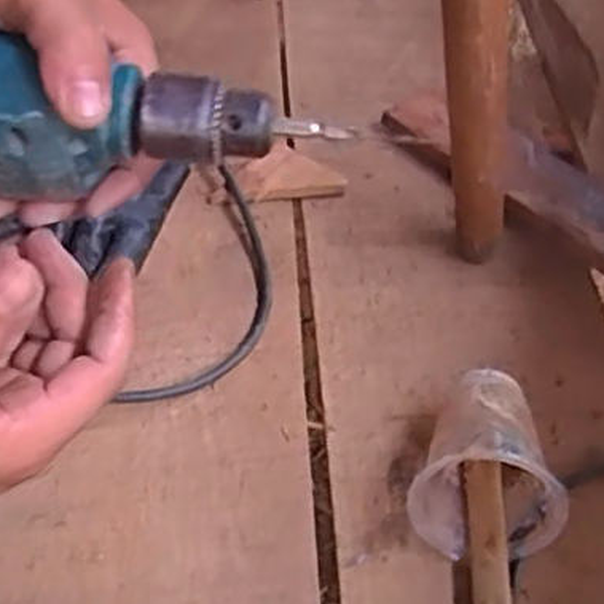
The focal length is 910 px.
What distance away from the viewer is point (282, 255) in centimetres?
57.9

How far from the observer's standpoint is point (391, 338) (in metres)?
0.541

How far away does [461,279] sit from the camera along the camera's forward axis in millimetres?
572

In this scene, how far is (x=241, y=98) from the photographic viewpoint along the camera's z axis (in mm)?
326

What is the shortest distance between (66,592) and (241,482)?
100 millimetres

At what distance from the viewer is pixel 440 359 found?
52.9 cm

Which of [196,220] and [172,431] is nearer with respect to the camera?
[172,431]

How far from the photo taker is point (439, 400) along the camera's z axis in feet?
1.665

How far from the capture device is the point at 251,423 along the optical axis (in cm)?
50.7

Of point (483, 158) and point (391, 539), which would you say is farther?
point (483, 158)

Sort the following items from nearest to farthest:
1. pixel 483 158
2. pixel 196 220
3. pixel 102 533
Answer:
pixel 102 533 < pixel 483 158 < pixel 196 220

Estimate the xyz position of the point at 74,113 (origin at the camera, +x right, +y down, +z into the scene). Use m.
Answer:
(-0.077, -0.064, 0.305)

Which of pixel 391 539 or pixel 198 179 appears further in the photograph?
pixel 198 179

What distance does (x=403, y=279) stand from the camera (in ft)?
1.872

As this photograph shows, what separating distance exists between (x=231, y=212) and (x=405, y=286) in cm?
12.8

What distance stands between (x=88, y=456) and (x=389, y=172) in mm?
287

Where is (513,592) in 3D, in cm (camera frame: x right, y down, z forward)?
(10.3, 14.0, 44.4)

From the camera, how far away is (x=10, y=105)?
1.042ft

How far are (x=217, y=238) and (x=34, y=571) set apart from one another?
0.788 feet

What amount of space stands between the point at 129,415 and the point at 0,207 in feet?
0.575

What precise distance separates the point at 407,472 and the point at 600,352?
0.486 feet

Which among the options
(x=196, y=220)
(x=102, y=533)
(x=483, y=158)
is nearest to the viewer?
(x=102, y=533)

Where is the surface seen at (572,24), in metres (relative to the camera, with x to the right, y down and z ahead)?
(0.231, -0.237, 0.763)
